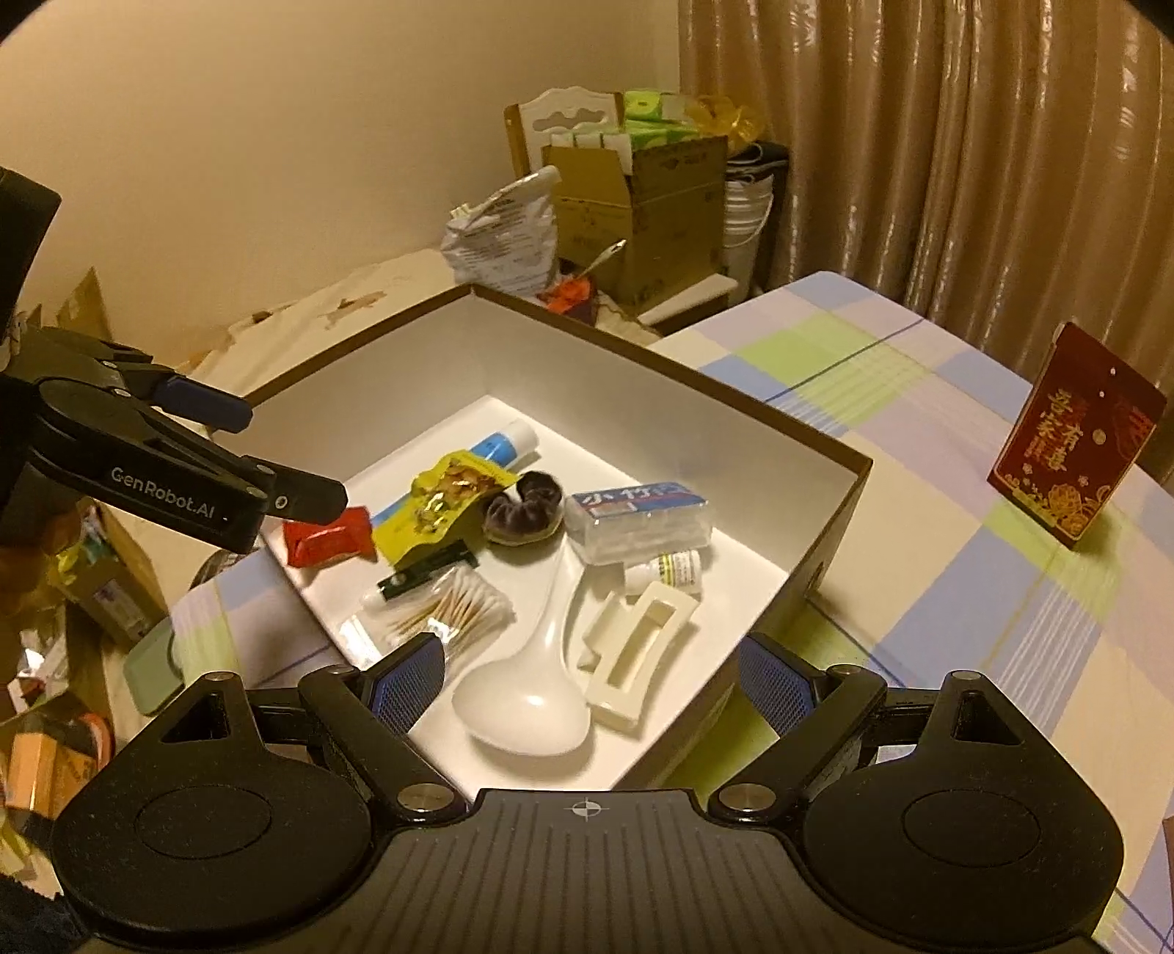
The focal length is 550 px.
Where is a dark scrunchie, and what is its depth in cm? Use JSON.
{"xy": [532, 518], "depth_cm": 35.8}
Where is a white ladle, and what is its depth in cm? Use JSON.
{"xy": [519, 704], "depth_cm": 28.7}
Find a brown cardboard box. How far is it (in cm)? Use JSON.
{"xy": [670, 210], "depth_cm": 112.9}
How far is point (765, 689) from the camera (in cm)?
11.1
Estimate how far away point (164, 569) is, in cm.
74.5
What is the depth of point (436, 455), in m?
0.452
